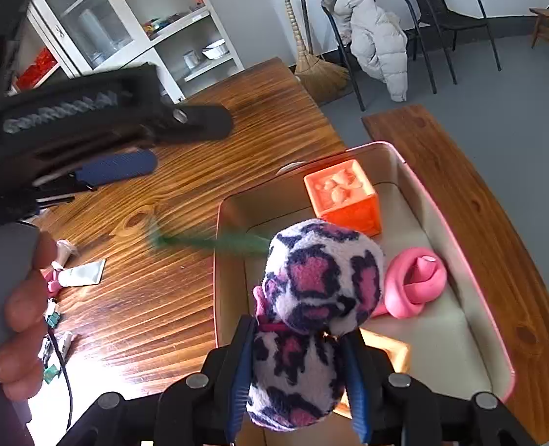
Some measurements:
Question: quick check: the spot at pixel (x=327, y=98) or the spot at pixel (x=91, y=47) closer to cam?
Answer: the spot at pixel (x=91, y=47)

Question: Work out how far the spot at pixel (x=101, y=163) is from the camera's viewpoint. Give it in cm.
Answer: 17 centimeters

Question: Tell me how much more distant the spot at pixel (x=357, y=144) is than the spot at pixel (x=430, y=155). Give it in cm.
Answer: 80 centimeters

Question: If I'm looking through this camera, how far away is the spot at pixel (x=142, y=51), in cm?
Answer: 133 centimeters

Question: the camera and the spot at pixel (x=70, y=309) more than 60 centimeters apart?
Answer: no

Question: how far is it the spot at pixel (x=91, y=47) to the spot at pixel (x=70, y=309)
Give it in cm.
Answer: 162 centimeters

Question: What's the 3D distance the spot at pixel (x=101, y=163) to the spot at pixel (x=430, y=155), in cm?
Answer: 76 centimeters

